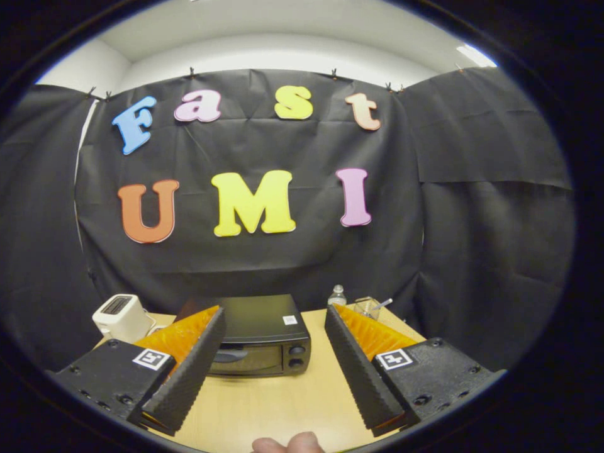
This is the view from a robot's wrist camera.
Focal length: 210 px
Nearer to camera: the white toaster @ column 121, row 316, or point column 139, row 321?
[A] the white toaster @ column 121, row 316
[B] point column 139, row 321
A
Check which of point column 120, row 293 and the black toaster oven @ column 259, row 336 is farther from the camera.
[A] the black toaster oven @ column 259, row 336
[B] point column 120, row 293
B
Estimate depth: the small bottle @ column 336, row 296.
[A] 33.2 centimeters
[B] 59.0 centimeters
B
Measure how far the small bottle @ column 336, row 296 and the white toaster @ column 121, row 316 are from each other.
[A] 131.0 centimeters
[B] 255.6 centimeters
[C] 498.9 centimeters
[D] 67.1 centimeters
D
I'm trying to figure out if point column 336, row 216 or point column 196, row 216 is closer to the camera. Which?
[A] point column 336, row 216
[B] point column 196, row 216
B
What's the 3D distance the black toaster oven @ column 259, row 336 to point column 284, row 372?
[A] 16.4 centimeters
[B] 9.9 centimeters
A
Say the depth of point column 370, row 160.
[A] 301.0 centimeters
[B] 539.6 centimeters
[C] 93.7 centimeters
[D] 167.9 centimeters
C
